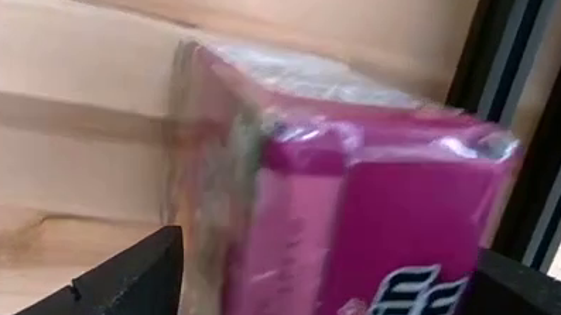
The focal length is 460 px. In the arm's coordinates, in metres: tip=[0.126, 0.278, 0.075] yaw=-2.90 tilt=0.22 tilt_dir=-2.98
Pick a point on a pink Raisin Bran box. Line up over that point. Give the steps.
Pink Raisin Bran box: pixel (366, 249)
Spot straight below the gripper: (305, 242)
Error right in the picture ~ -0.004 m
Error up in the picture ~ 0.023 m
Picture right, in the arm's axes = (cos(yaw), sin(yaw)) = (cos(-2.90), sin(-2.90)) = (-0.971, -0.239)
Picture up, in the arm's axes = (-sin(yaw), cos(yaw)) = (0.239, -0.971)
Move = error right * picture right + error up * picture up = -0.004 * (-0.971, -0.239) + 0.023 * (0.239, -0.971) = (0.009, -0.021) m
Goal = tip + move = (0.126, 0.278) + (0.009, -0.021) = (0.135, 0.257) m
Length of the move = sqrt(0.009**2 + (-0.021)**2) = 0.023 m
Lined up already (within 0.02 m)? 0.023 >= 0.02, so no
